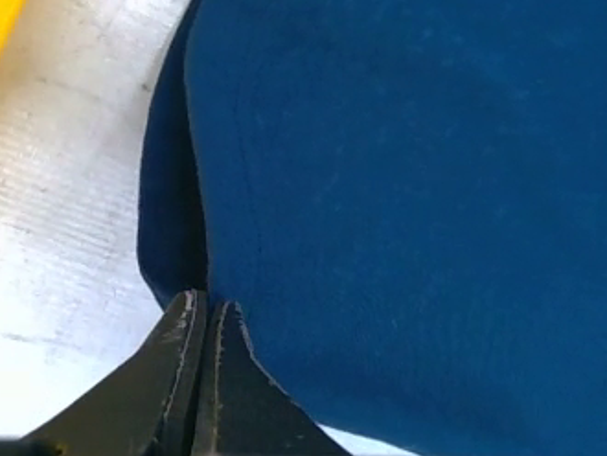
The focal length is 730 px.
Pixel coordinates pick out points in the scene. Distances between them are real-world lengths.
Any idea how far point (320, 186) is from point (447, 199)? Tell me briefly.
0.047 m or so.
Which is at a greater distance from the camera, point (582, 282) or point (320, 186)? Answer in a sentence.
That's point (582, 282).
Tell me the distance from the viewpoint to point (447, 199). Tell me briefly.
Close to 0.251 m.
What's the z-distance of point (100, 142) from the camera? Tell me briefly.
Approximately 0.224 m.
Pick the nearer of point (159, 271) and point (536, 256). Answer in a sentence.
I'd say point (159, 271).
I need the actual distance from point (159, 271) to point (582, 282), not the on-screen one. Tell me briefly.
roughly 0.162 m
the depth at point (563, 113)? Tell me briefly.
Close to 0.254 m.
